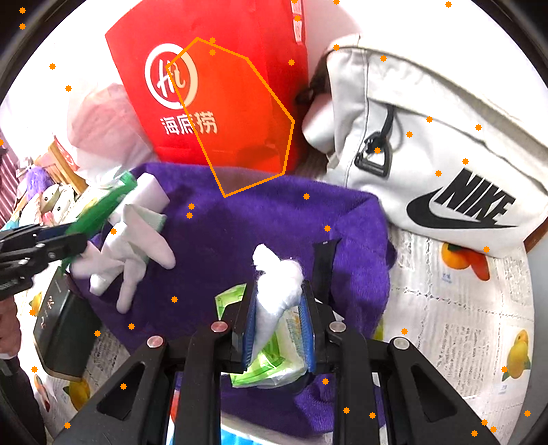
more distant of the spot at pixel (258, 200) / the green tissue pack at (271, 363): the spot at pixel (258, 200)
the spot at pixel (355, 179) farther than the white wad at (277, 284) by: 0.081 m
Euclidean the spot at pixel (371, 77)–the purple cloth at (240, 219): 0.193 m
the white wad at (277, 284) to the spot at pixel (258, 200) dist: 0.146 m
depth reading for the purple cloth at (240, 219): 0.228 m
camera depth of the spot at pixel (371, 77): 0.125 m
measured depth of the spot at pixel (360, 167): 0.174 m
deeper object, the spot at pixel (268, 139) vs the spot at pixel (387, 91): the spot at pixel (268, 139)
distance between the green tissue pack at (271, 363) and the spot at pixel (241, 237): 0.130 m
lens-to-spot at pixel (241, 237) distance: 0.215 m
